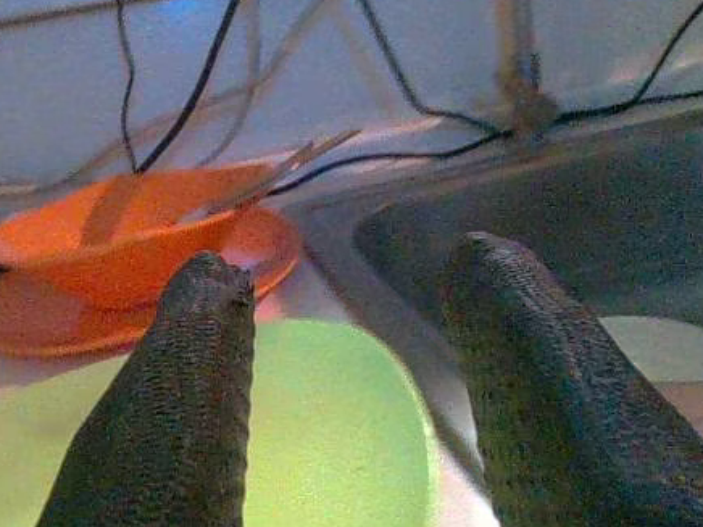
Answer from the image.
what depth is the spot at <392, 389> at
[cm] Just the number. 26.9
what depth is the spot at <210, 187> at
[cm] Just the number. 48.3
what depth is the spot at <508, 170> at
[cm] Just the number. 60.1
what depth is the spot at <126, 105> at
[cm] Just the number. 54.8
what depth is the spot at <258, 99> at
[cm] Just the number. 58.9
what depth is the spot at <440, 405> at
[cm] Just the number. 27.3
